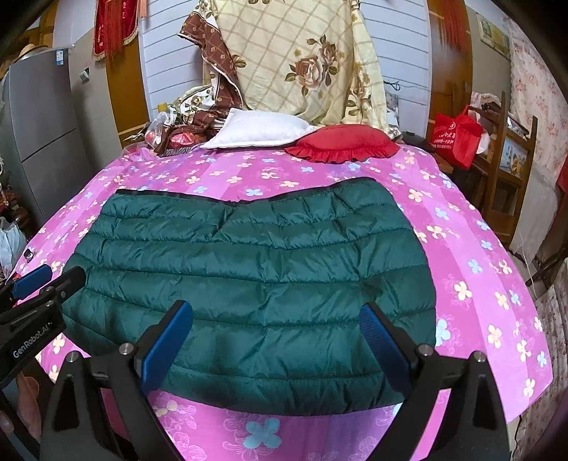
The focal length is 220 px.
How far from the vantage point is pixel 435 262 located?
29.7cm

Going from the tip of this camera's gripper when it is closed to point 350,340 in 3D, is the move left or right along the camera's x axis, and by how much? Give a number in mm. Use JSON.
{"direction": "right", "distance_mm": 59}

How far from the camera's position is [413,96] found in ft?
2.769

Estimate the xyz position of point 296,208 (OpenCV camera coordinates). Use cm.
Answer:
(2.8, -4.2, 26.6)

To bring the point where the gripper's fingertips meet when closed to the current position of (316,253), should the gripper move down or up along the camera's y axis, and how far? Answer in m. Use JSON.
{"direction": "up", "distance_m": 0.026}

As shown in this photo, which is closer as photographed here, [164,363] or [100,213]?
[164,363]

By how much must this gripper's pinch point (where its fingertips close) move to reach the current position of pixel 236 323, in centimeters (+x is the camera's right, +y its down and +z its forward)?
(-3.1, 2.9, 3.6)

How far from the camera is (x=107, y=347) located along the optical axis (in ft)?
0.509

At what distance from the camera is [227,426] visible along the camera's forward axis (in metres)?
0.156

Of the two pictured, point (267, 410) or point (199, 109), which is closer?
point (267, 410)

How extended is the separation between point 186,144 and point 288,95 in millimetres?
554

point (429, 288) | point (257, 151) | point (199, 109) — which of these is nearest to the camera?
point (429, 288)

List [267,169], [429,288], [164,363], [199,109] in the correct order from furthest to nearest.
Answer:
[199,109] → [267,169] → [429,288] → [164,363]

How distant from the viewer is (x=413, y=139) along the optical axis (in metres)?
0.960

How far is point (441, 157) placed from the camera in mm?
860

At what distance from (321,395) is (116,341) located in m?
0.192

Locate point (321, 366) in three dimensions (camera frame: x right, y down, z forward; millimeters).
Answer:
(36, 94, 144)

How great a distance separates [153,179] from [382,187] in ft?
2.260

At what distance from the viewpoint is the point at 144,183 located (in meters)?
0.619

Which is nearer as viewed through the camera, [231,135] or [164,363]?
[164,363]

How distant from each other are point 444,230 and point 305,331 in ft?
1.328

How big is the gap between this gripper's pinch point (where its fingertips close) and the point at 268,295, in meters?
0.052

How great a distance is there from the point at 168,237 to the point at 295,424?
0.240 m

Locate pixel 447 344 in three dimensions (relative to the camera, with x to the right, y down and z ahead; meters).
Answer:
(0.223, 0.132, 0.190)

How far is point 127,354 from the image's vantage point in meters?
0.061

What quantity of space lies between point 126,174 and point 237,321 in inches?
33.78

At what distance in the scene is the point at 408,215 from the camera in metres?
0.402
